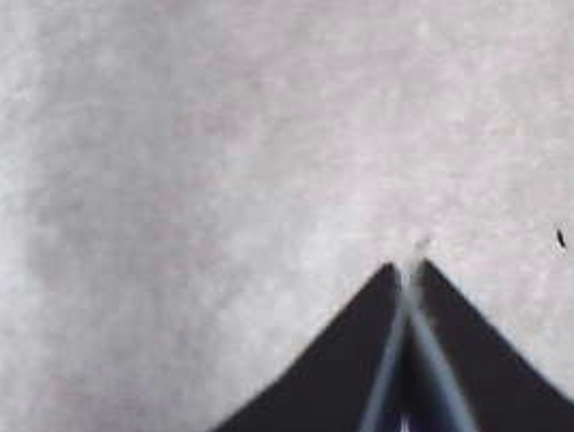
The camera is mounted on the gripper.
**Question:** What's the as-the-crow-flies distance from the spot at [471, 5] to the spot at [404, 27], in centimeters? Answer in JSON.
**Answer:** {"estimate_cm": 2.6}

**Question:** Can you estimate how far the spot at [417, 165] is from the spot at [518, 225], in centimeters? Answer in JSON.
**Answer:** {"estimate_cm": 4.2}

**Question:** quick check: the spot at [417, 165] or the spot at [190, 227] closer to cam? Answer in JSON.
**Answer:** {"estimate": "spot at [417, 165]"}

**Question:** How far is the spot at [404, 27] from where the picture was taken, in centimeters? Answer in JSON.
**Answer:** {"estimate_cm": 33.2}

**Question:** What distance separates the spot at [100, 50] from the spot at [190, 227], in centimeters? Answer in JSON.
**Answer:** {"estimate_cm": 8.8}

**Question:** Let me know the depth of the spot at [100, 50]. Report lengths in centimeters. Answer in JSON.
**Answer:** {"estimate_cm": 41.8}

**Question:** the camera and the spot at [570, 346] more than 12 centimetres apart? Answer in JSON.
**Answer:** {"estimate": true}

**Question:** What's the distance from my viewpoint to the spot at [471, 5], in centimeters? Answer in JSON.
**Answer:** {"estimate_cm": 31.7}

